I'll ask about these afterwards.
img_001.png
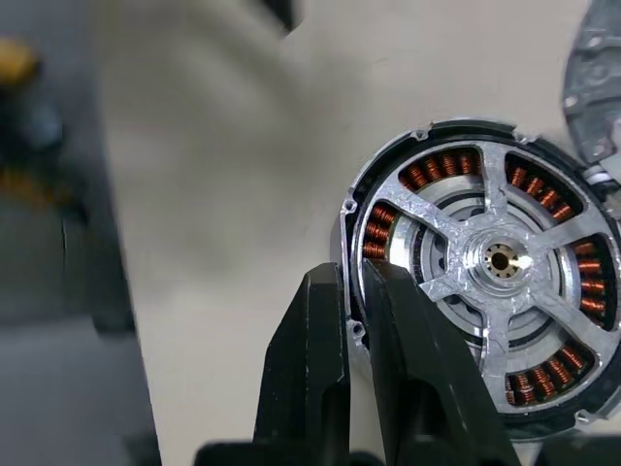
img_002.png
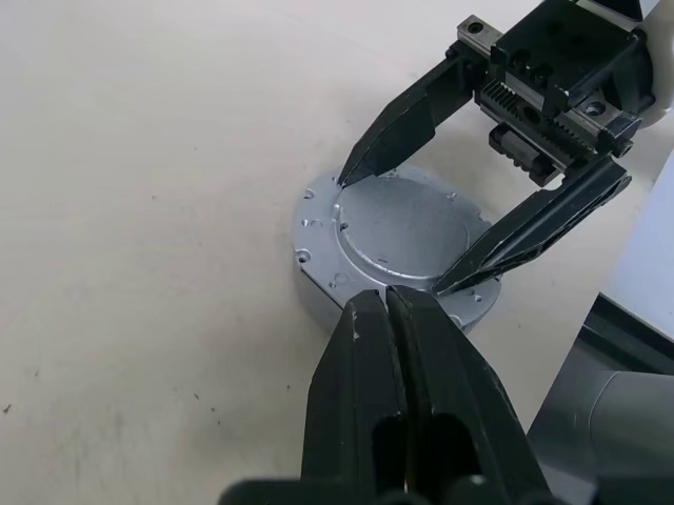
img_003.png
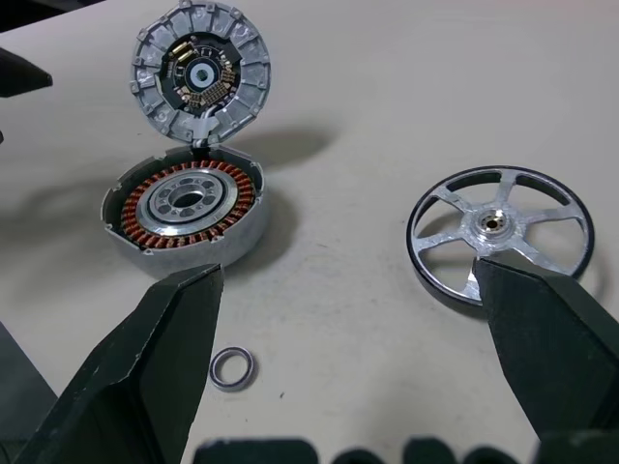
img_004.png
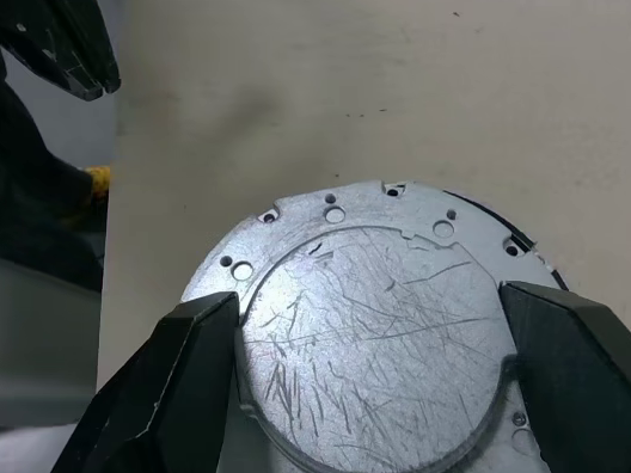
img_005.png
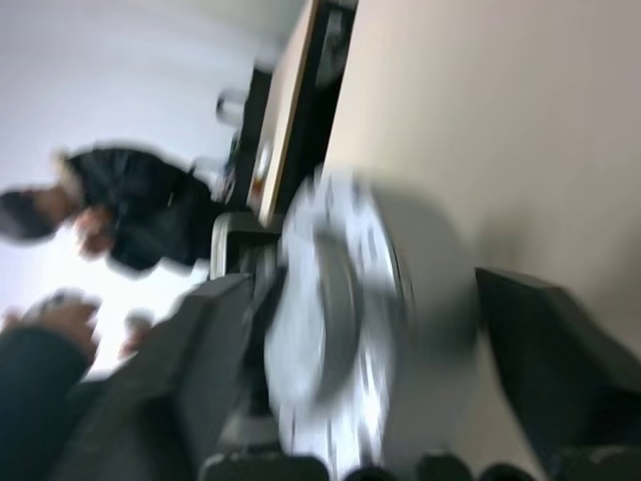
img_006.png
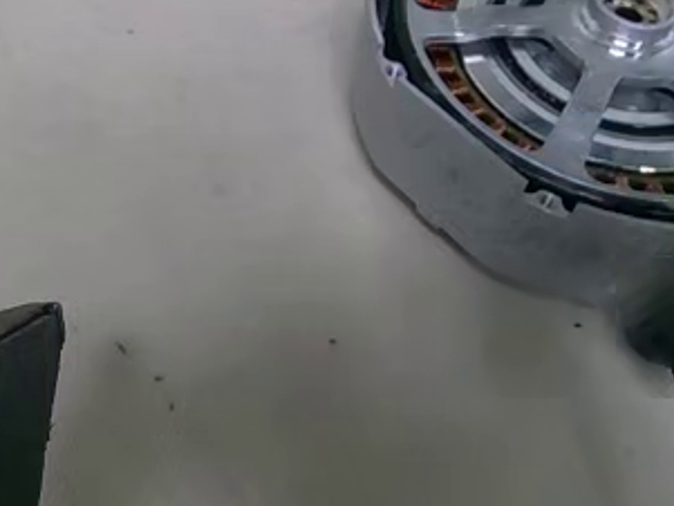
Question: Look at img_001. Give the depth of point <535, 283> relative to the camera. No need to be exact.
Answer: 12 centimeters.

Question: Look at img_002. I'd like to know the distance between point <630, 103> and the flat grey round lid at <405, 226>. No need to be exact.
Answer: 9 centimeters.

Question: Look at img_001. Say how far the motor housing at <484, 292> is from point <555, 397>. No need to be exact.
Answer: 4 centimeters.

